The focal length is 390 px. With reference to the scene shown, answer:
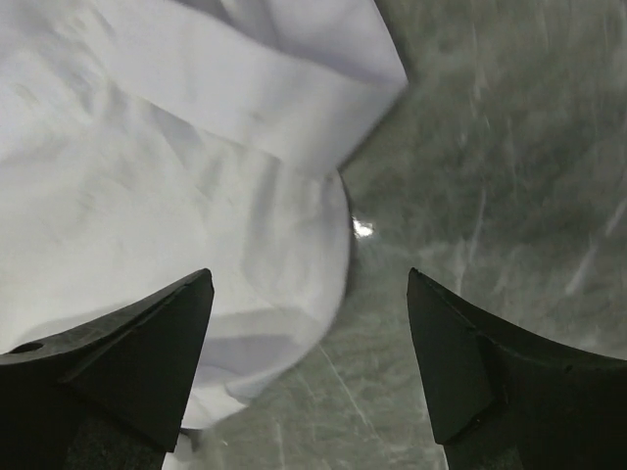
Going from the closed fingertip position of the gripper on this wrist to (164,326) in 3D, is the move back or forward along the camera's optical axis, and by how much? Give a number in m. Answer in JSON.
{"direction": "back", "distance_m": 0.045}

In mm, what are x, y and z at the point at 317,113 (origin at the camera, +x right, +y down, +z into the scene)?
(-1, -51, 165)

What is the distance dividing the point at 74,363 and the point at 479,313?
0.090 metres

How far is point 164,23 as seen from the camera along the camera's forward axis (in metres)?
0.170

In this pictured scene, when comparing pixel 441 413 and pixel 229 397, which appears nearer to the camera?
pixel 441 413

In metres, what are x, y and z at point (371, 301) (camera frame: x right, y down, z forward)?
(0.025, 0.034, 0.192)

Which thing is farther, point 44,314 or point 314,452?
point 44,314

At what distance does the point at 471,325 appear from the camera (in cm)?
9.0

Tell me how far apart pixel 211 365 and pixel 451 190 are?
18.2cm

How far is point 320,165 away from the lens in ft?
0.569

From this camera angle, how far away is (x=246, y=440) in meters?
0.263

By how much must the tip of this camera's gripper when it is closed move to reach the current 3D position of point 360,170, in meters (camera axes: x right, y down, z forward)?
(0.022, -0.046, 0.020)

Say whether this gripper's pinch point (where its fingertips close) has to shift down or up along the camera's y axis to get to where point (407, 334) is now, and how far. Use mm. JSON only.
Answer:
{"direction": "down", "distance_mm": 33}

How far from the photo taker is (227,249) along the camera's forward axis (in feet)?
0.674

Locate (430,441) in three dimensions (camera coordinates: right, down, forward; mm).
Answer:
(62, 118, 215)

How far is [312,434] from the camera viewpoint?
24.1cm

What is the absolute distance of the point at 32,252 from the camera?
254 mm

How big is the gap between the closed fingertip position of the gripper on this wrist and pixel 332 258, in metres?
0.042

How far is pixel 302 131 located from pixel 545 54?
9.6 centimetres

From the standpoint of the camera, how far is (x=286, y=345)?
0.219 m

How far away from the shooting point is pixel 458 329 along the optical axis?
92mm

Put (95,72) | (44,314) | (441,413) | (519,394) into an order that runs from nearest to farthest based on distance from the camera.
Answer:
1. (519,394)
2. (441,413)
3. (95,72)
4. (44,314)

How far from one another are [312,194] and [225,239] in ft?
0.184

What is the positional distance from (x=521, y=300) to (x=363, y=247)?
0.242ft

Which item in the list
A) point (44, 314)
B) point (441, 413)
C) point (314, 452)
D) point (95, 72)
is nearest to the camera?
point (441, 413)

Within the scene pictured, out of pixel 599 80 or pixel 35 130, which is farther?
pixel 35 130

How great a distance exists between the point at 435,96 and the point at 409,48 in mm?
21
